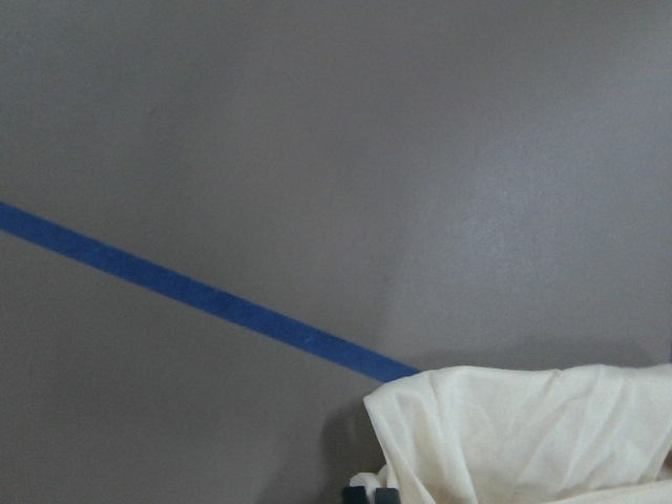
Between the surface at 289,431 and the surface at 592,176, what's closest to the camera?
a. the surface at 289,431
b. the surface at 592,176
a.
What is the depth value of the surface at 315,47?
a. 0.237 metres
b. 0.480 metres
a.
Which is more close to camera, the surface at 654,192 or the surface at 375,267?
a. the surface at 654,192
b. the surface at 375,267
b.
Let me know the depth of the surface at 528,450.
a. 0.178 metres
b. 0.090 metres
a.
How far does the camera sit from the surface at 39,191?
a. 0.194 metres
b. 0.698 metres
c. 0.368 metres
a.
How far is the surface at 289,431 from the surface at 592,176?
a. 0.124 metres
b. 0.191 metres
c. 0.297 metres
b.
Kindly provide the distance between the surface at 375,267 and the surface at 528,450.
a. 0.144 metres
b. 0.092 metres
b.
